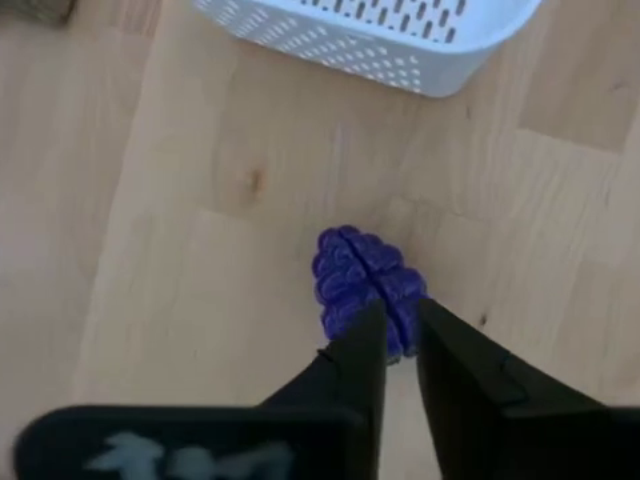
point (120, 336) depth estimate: 0.239 meters
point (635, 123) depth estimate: 0.178 meters
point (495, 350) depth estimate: 0.073 meters
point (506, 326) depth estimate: 0.194 meters
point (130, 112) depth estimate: 0.231 meters
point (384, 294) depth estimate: 0.169 meters
